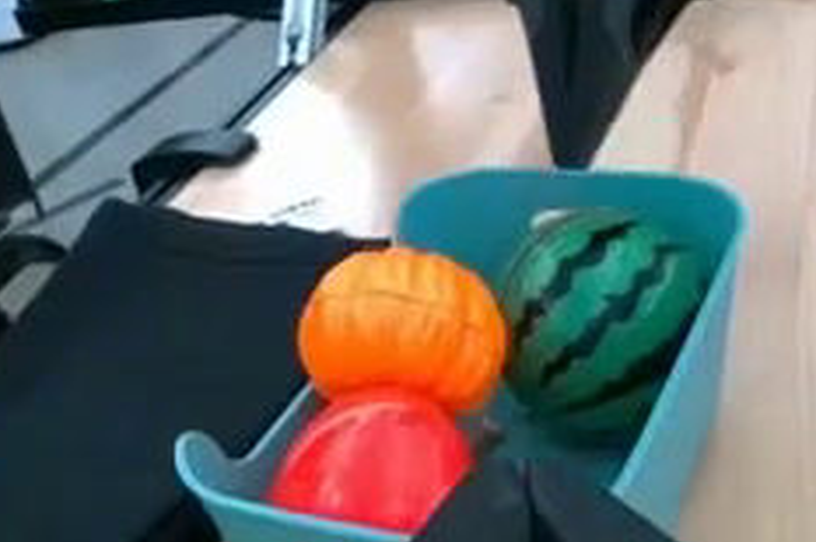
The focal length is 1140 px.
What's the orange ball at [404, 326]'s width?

49 millimeters

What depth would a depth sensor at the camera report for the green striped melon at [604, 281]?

285 millimeters

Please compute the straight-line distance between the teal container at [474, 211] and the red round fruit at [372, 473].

117 millimeters

